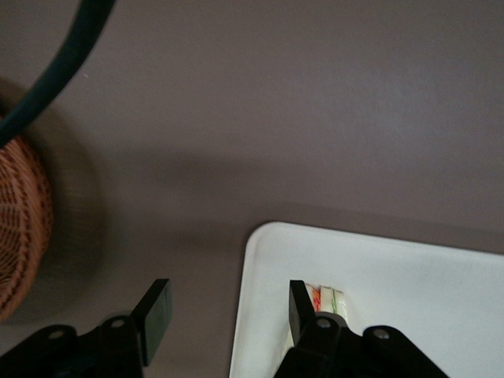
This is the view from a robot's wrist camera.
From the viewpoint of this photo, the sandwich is 0.328 m away.
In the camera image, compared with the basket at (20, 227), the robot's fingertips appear lower.
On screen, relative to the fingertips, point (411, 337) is lower.
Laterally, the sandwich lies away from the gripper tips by 0.093 m to the right.
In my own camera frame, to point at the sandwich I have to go down.
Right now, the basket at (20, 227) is 0.245 m from the gripper tips.
